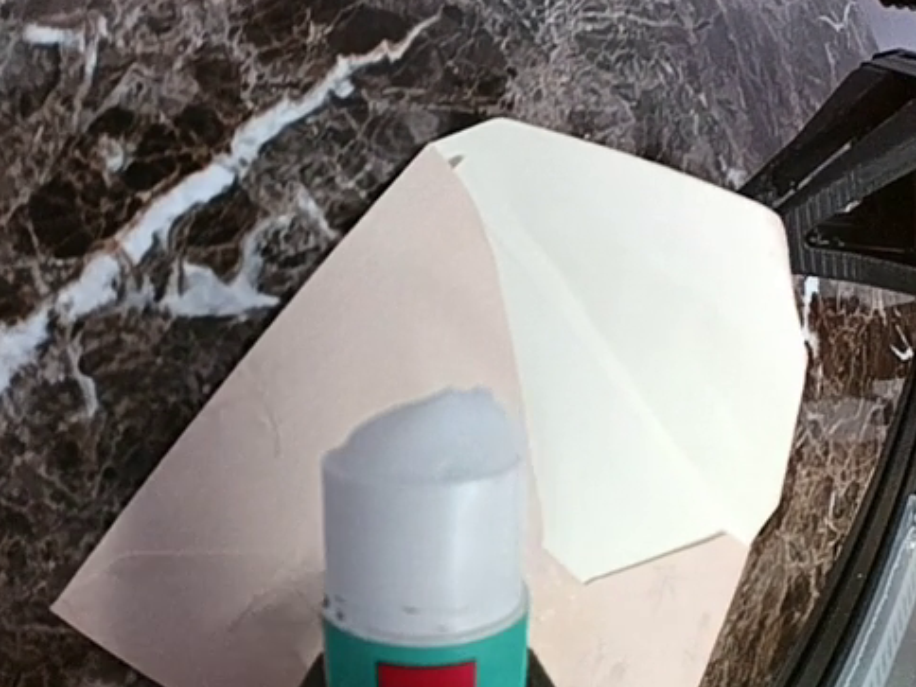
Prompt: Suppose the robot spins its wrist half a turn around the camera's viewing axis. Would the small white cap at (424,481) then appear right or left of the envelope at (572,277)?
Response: right

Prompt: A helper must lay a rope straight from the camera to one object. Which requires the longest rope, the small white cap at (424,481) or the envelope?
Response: the envelope

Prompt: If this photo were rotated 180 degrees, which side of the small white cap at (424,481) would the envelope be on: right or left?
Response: left

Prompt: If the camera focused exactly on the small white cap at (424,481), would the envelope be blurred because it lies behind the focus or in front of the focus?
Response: behind the focus

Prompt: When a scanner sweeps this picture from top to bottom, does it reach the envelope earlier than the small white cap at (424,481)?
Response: yes

